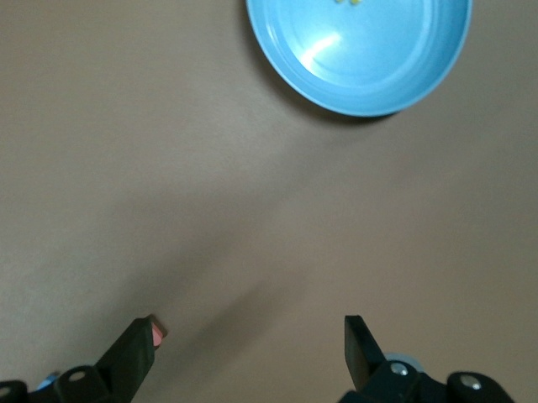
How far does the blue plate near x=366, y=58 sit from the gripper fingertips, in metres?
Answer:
~0.251 metres
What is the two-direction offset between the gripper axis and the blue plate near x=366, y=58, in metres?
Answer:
right by 0.099 metres and up by 0.175 metres
